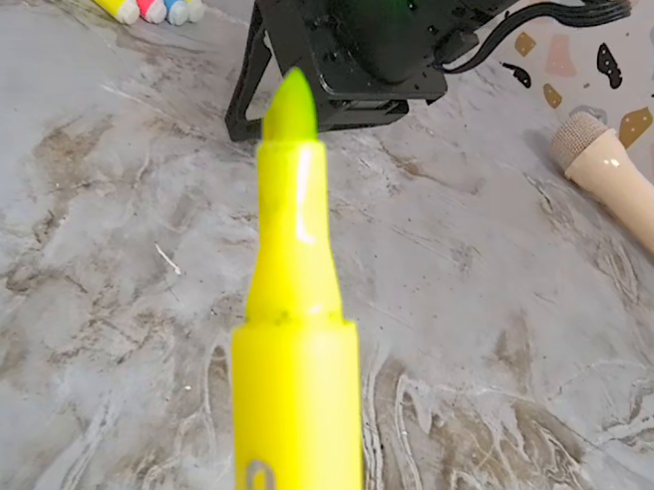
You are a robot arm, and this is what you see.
Operator: please estimate depth for the point at (78, 298)
Tell me briefly.
Robot: Approximately 26.8 cm.
Operator: Can you estimate how far the point at (167, 173) is from the point at (410, 122)? Tell me briefly.
Robot: approx 22.6 cm
Operator: depth from camera for the point at (588, 412)
Tell me briefly.
Robot: I'd estimate 37.6 cm.
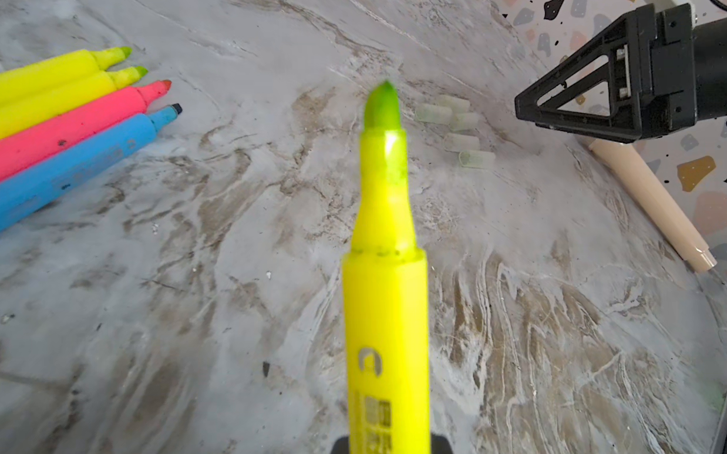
Operator: please estimate depth for the point at (104, 123)
Tell me briefly.
Robot: Approximately 21.8 cm.
Operator: Can you estimate how far the point at (130, 329) is from the point at (682, 328)? Tell me briefly.
Robot: approx 49.0 cm
Operator: depth from camera for the point at (209, 139)
Tell me briefly.
Robot: I'd estimate 25.5 cm.
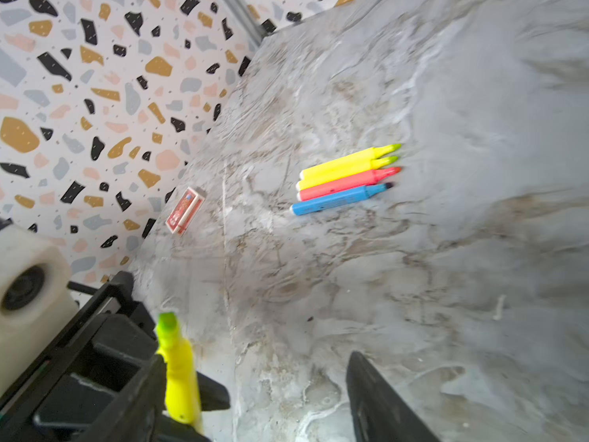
Operator: please estimate depth for the point at (4, 244)
Tell me briefly.
Robot: Approximately 8.7 cm.
Operator: Can you estimate how far the point at (330, 153) is from the point at (239, 283)? Tell me briefly.
Robot: approx 20.7 cm
Operator: depth from camera for the point at (195, 403)
Tell me briefly.
Robot: I'd estimate 11.7 cm.
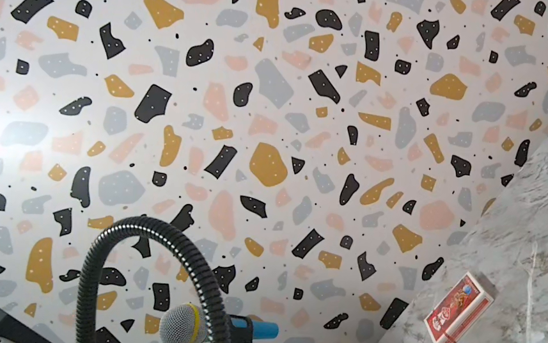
Operator: please estimate depth for the point at (371, 212)
Tell me briefly.
Robot: Approximately 71.1 cm.
Operator: Can you estimate how far the point at (16, 29) is from the point at (498, 245)? Tell me briefly.
Robot: approx 72.9 cm
Operator: depth from camera for the point at (291, 221)
Tell me briefly.
Robot: I'd estimate 72.3 cm.
